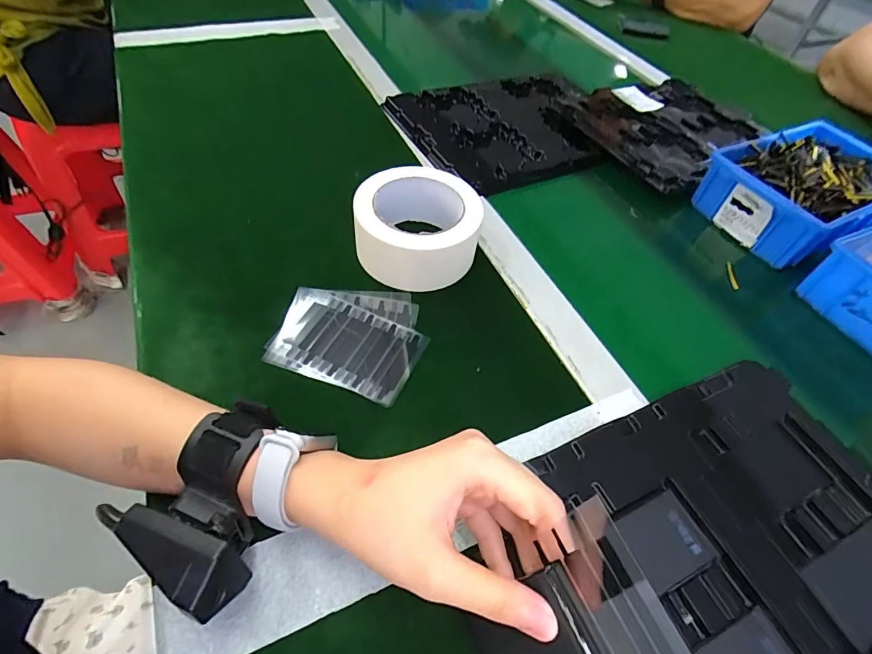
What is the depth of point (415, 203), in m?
0.37
